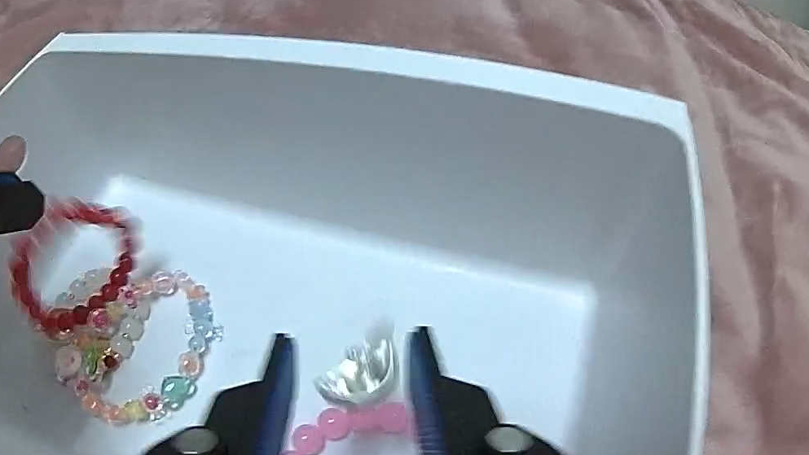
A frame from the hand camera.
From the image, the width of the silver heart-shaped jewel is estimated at 3 cm.
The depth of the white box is 21 cm.
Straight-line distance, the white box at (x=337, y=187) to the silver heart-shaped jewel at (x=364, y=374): 8 cm.
